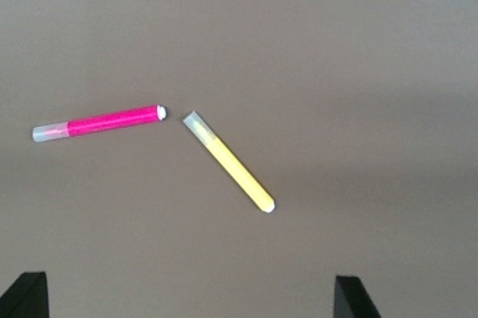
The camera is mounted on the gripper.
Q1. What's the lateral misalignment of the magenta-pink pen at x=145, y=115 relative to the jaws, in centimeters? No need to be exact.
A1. 7 cm left

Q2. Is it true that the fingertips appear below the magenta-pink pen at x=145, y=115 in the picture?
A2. yes

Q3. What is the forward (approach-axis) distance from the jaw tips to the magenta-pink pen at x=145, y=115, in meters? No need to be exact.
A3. around 0.32 m

